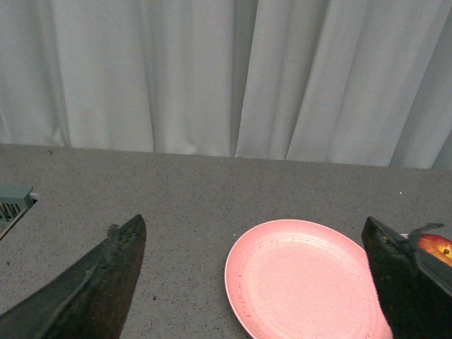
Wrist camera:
Where do I need to move, side to side and up and down, to be pointing at the plate @ (303, 280) in centimeters?
10.3 cm right, 26.8 cm down

In the gripper frame, what is the left/right and up/down move toward the apple @ (438, 247) in centimeters?
28.0 cm right, 21.0 cm down

Forward gap along the approach axis between gripper tips and the apple @ (438, 247) in centimeters?
20.0 cm

